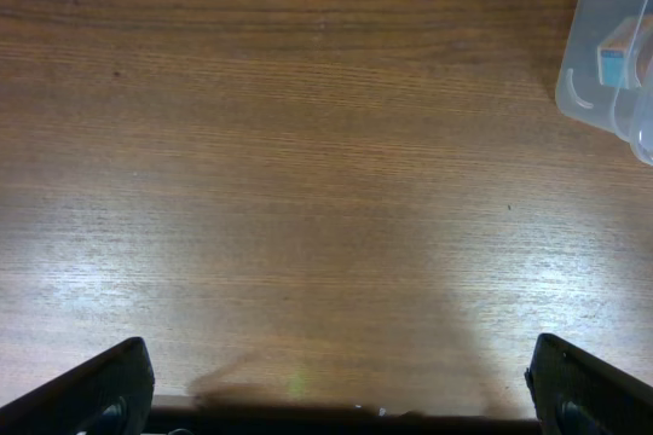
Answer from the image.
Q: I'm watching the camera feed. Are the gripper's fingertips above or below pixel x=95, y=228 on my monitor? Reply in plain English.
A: The gripper's fingertips appear below pixel x=95, y=228 in the photo.
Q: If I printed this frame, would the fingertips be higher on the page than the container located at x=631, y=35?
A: No.
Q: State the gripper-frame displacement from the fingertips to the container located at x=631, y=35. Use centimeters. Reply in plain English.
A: 13.6 centimetres right, 6.9 centimetres up and 13.2 centimetres forward, gripper frame.
